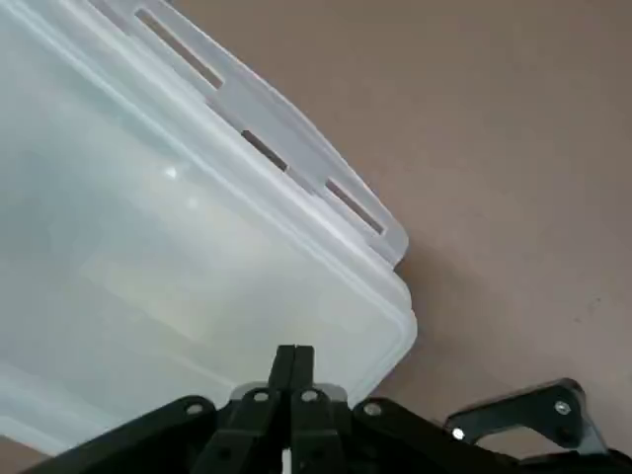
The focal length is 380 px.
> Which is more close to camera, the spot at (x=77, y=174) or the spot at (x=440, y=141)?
the spot at (x=77, y=174)
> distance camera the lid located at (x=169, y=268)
roughly 26.8 cm
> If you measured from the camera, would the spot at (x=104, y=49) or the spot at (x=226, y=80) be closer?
the spot at (x=104, y=49)
